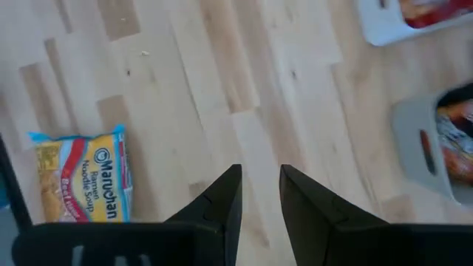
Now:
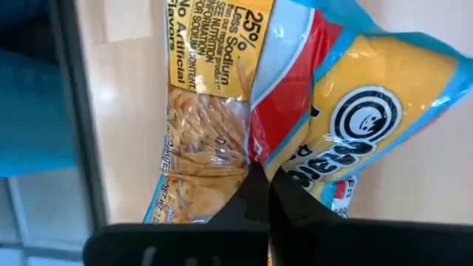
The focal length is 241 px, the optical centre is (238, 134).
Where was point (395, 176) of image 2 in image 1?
[168, 175]
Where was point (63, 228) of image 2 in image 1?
out of view
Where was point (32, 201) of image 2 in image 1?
out of view
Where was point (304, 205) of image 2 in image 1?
on the gripper
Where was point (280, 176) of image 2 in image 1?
on the gripper
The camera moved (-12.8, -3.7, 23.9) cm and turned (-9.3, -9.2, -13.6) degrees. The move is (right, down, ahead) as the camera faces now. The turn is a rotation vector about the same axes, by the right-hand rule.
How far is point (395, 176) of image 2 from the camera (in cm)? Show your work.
Same point in image 1: (168, 175)
Lens distortion: small
Without the rotation = (168, 175) rotated by (9.3, 9.2, 13.6) degrees = (206, 123)
Disparity in x = 206 - 395 = -189 px
Pixels from centre = 206 - 238 = -32 px
Depth = (focal length * move right - pixels from centre * move ahead) / disparity = (241 * (-12.8) - (-32) * 23.9) / (-189) = (-3084.8 - (-764.8)) / (-189) = -2320 / (-189) = 12.3 cm
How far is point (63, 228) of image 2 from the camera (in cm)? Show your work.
Same point in image 1: out of view, so can't triangulate
Estimated depth ≈ 123.5 cm
